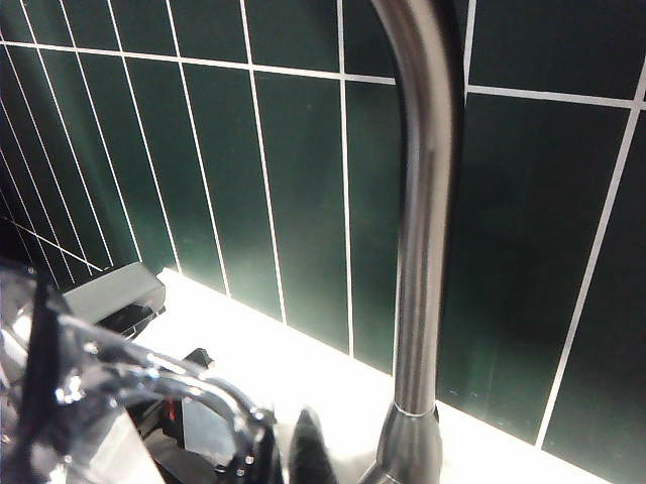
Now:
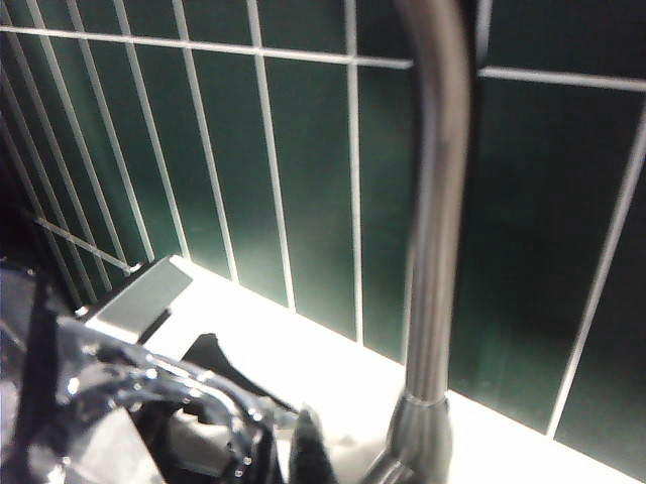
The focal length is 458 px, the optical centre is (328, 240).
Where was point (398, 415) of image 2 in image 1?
[388, 427]
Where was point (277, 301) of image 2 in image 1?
[269, 315]
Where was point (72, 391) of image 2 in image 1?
moved
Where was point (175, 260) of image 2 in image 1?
[165, 273]
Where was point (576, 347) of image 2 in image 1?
[562, 355]
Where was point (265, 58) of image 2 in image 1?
[257, 74]
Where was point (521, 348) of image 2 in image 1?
[509, 358]
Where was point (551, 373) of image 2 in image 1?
[538, 382]
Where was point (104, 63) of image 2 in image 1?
[95, 75]
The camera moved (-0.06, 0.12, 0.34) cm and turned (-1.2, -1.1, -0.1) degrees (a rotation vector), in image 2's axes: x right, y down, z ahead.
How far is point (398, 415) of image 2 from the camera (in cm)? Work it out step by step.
Match in image 1: (388, 427)
Lens distortion: small
Corrected for the turn = (388, 427) rotated by (1.2, 1.1, 0.1) degrees = (396, 416)
Disparity in x = 396 - 398 = -2 px, too small to triangulate
Depth ≈ 26.5 cm
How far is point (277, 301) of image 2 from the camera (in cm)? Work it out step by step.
Match in image 1: (269, 315)
Lens distortion: small
Corrected for the turn = (269, 315) rotated by (1.2, 1.1, 0.1) degrees = (278, 305)
Disparity in y = 305 - 301 = 4 px, too small to triangulate
Depth ≈ 44.9 cm
